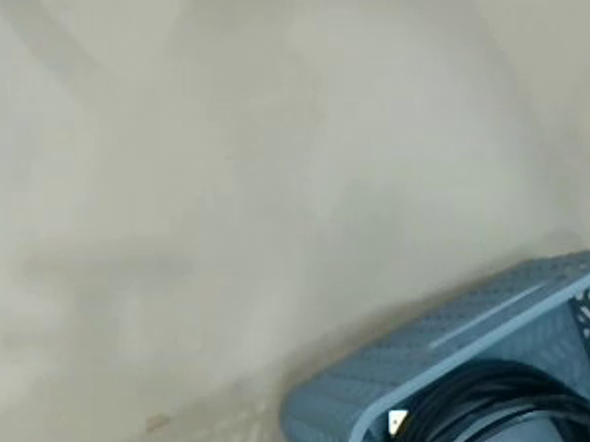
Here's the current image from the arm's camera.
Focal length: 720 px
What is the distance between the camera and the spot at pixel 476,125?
0.372 meters
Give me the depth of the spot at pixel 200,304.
0.377 meters
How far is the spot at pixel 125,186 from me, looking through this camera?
0.395 meters
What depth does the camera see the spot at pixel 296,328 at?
0.368 meters
